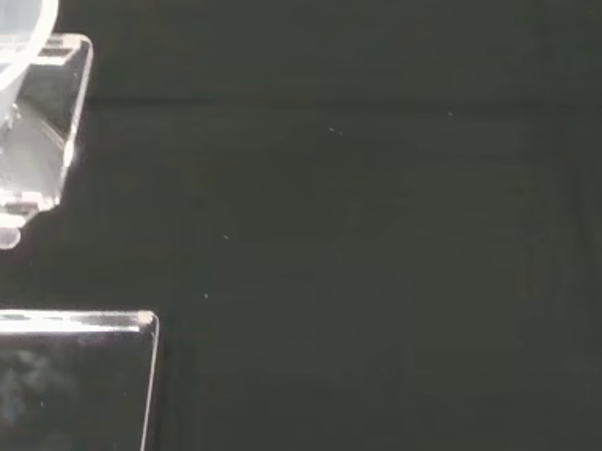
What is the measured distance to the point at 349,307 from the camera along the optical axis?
484 millimetres

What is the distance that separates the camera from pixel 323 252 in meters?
0.51

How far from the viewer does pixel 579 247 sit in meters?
0.51

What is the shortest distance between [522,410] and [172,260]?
193 mm

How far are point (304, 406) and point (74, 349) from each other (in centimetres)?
11.5

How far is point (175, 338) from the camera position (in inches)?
18.55

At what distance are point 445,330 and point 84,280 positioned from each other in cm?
18.6

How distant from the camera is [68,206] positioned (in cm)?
52.6

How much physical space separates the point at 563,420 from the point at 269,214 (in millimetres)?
187

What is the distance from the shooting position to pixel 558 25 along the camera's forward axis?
627 mm

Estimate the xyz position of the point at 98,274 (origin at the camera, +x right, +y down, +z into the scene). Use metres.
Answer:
(-0.104, 0.025, 0.497)

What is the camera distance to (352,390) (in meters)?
0.45

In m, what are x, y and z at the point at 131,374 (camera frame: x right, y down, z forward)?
(-0.081, 0.071, 0.458)

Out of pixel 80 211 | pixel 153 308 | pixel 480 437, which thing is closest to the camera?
pixel 480 437

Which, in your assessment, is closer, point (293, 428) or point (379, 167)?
point (293, 428)

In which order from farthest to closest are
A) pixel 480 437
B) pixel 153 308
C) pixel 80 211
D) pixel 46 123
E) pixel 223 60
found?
1. pixel 223 60
2. pixel 80 211
3. pixel 153 308
4. pixel 480 437
5. pixel 46 123

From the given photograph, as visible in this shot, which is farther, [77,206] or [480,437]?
[77,206]

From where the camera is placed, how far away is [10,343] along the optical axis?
0.47 m

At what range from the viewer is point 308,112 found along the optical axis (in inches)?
22.63

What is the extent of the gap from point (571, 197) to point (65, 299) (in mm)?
277

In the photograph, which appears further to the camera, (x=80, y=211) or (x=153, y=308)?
(x=80, y=211)

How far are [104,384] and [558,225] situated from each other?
0.25 meters

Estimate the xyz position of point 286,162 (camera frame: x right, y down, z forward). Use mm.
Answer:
(-8, -36, 548)
